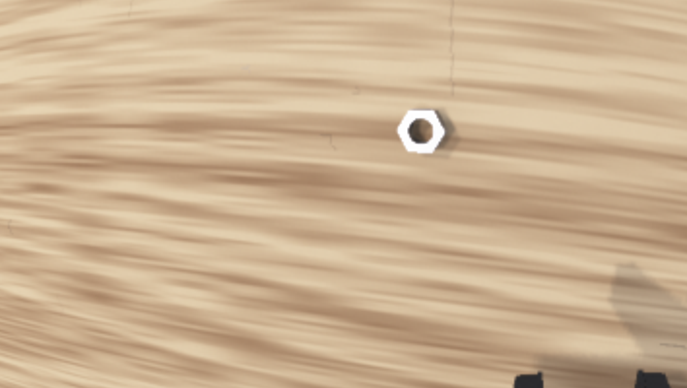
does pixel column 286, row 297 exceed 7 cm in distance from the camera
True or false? true
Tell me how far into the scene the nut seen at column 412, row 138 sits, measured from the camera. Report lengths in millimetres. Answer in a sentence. The z-distance from the camera to the nut seen at column 412, row 138 is 143 mm.
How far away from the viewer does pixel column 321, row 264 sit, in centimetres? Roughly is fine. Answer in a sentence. From the lens, pixel column 321, row 264 is about 16 cm away.
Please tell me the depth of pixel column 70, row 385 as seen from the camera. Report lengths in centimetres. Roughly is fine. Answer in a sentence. Pixel column 70, row 385 lies at roughly 21 cm from the camera.
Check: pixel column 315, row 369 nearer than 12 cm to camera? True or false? false
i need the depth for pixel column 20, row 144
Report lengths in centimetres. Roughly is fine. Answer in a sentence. Looking through the camera, pixel column 20, row 144 is about 19 cm away.
